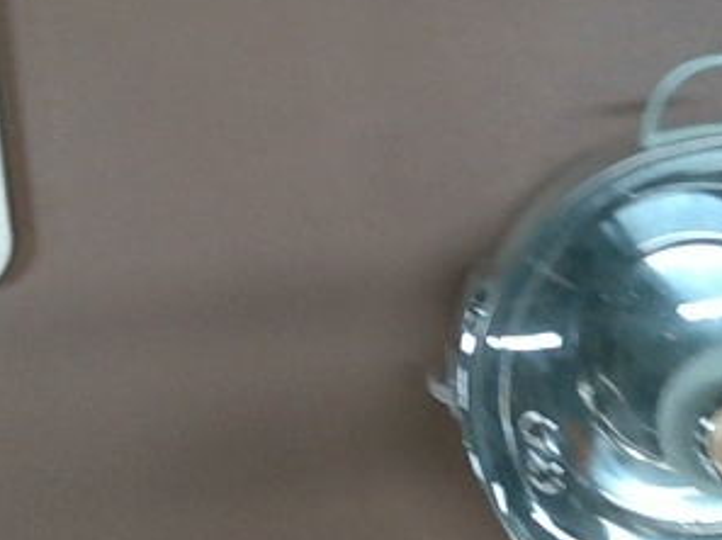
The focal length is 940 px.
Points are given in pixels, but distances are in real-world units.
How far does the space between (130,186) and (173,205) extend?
3.0cm

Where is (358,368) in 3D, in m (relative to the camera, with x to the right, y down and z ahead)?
(0.000, 0.060, 0.578)

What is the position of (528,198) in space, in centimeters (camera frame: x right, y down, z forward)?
(9.9, -4.2, 54.6)

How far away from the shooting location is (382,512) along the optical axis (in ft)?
1.92

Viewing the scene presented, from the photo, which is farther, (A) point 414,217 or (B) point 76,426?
(B) point 76,426

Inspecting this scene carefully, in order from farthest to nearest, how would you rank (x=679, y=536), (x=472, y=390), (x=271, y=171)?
(x=271, y=171)
(x=679, y=536)
(x=472, y=390)

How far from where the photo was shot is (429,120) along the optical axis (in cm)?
55.2

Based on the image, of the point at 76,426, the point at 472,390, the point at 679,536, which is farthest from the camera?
the point at 76,426

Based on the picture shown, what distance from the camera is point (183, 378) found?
0.60 meters

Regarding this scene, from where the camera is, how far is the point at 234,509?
0.60 m

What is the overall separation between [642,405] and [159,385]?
0.977ft

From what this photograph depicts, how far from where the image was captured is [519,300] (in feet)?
1.41

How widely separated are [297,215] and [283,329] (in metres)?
0.07

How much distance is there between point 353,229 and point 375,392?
0.10 meters

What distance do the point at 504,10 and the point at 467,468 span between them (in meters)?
0.27

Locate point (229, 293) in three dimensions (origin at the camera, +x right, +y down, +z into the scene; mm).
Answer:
(-79, 15, 589)

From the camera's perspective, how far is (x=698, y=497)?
0.50 metres

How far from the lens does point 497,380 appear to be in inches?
17.28

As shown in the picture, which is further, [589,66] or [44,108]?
[44,108]

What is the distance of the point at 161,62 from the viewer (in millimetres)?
580

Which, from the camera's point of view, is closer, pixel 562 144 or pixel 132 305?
pixel 562 144

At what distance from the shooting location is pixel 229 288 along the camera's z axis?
58.8cm

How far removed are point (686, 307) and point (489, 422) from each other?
14.2 centimetres
